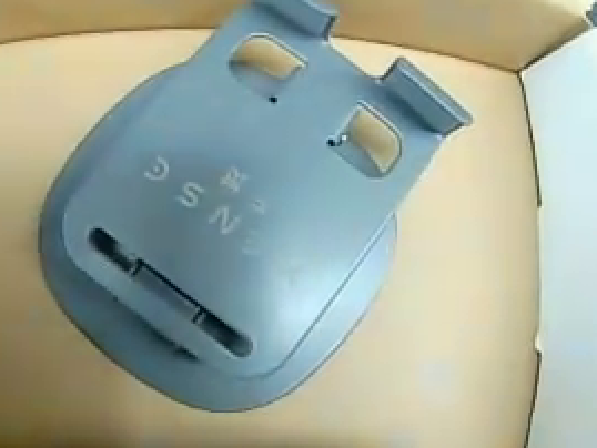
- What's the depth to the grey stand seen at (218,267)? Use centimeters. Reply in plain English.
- From the viewpoint of this photo, the grey stand seen at (218,267) is 8.6 centimeters away.
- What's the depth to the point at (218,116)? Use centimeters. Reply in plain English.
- From the viewpoint of this photo, the point at (218,116) is 9.0 centimeters away.
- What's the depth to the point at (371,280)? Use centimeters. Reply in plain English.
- From the viewpoint of this photo, the point at (371,280) is 11.2 centimeters away.
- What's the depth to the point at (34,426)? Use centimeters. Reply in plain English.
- From the viewpoint of this photo, the point at (34,426) is 9.7 centimeters away.
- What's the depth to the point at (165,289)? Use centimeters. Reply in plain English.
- From the viewpoint of this photo, the point at (165,289) is 8.7 centimeters away.
